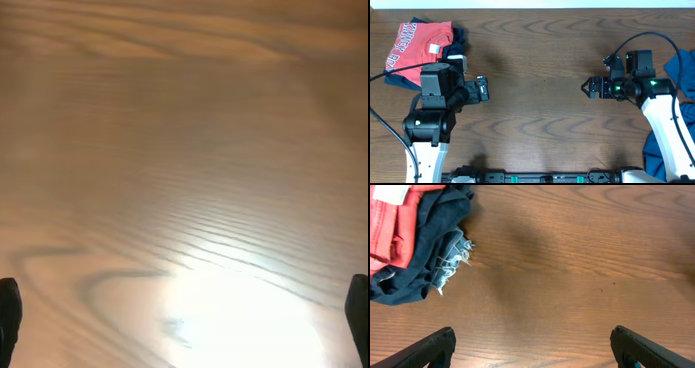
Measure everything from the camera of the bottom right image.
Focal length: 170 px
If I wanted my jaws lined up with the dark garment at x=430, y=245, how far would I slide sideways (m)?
Left 0.161 m
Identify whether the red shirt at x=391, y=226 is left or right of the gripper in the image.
Left
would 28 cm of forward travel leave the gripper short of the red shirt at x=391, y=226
No
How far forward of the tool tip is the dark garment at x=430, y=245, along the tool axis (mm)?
180 mm
